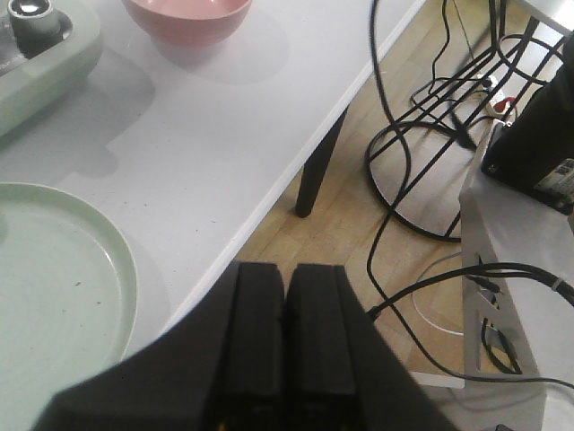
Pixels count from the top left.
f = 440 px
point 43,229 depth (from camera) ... 31.7 cm
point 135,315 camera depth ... 28.6 cm
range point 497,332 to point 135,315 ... 35.3 cm
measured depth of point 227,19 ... 39.9 cm
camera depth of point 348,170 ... 142.5 cm
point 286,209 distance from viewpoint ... 129.8 cm
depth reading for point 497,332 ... 44.6 cm
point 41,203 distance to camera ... 32.1 cm
